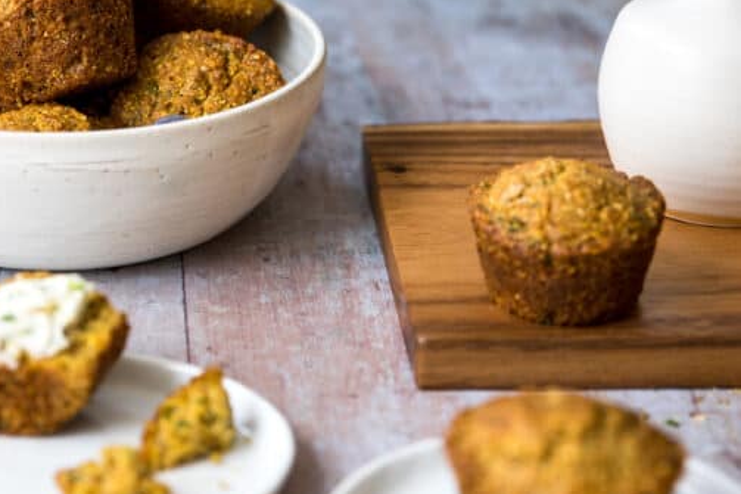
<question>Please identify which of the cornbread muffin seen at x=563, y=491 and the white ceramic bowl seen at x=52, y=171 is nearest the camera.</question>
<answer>cornbread muffin</answer>
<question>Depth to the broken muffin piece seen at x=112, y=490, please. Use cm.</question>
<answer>85.3</answer>
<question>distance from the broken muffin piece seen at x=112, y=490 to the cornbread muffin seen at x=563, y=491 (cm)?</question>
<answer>15.7</answer>
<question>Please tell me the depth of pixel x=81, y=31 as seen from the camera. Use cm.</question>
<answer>106.4</answer>
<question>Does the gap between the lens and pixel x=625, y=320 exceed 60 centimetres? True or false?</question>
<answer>true</answer>
